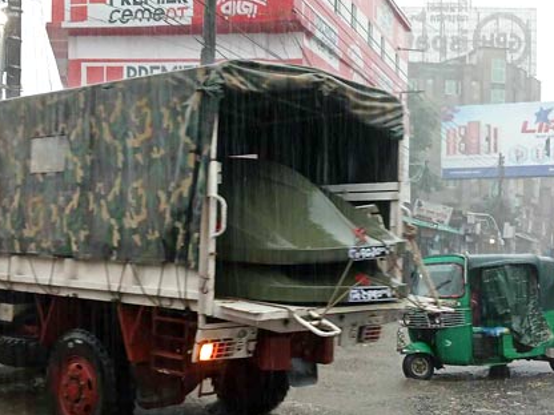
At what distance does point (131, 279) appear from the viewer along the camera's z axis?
642 cm

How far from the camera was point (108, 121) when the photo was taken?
22.0 feet

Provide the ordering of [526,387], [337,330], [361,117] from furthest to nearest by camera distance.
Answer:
[526,387], [361,117], [337,330]

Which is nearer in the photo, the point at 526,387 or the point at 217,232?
the point at 217,232

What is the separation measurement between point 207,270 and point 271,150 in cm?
226

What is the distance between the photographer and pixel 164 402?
6.64m

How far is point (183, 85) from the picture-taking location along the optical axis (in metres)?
6.07

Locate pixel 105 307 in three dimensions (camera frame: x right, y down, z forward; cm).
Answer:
(-142, 84, 708)

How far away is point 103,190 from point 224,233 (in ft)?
3.67

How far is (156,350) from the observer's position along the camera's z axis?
21.6 ft

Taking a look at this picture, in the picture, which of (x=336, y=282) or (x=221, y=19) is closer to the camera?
(x=336, y=282)

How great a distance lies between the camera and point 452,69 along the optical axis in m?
71.8

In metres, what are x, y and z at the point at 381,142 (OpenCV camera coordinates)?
(0.94, -0.58, 7.47)

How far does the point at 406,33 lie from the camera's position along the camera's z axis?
45.0 m

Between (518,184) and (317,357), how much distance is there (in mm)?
73669

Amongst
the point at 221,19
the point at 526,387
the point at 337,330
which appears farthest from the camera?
the point at 221,19

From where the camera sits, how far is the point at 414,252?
22.4ft

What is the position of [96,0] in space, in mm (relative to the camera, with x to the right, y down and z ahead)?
(-5954, -6864, 28225)

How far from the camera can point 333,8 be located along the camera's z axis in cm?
3140

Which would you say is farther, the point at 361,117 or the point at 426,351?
the point at 426,351

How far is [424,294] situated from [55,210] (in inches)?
229

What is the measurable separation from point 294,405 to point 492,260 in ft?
13.0

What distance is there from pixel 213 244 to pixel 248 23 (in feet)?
70.8
